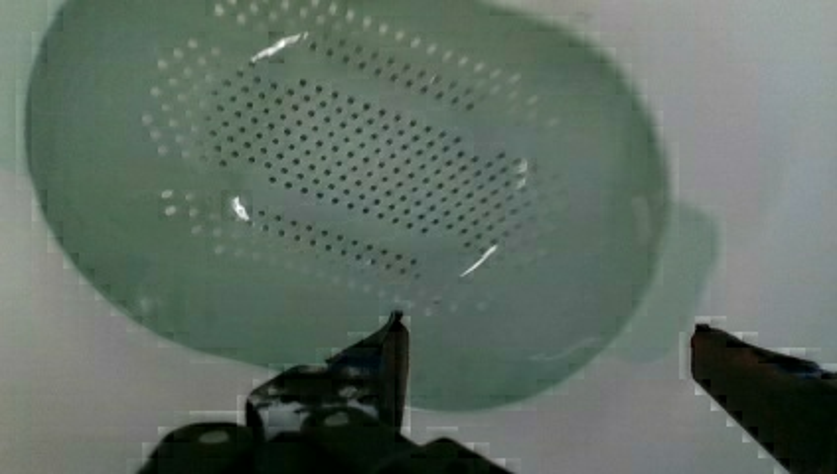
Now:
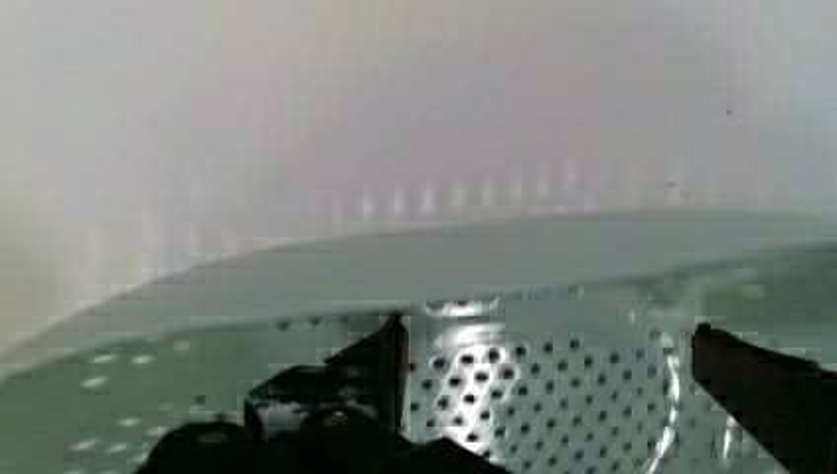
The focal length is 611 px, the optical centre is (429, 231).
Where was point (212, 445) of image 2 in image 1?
on the gripper
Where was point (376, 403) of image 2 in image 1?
on the gripper
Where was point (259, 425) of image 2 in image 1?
on the gripper
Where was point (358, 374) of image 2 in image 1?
on the gripper
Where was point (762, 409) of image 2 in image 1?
on the gripper
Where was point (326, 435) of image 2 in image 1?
on the gripper
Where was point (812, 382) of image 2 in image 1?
on the gripper
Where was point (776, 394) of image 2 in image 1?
on the gripper
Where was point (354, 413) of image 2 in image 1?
on the gripper
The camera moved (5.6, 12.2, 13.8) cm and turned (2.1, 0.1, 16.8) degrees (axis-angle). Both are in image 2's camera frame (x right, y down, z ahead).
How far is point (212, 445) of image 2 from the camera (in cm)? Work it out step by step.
Match in image 1: it moves with the camera, so can't triangulate
Depth ~ 9.3 cm
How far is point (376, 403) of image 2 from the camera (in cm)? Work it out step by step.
Match in image 1: it moves with the camera, so can't triangulate
Depth ~ 11.6 cm
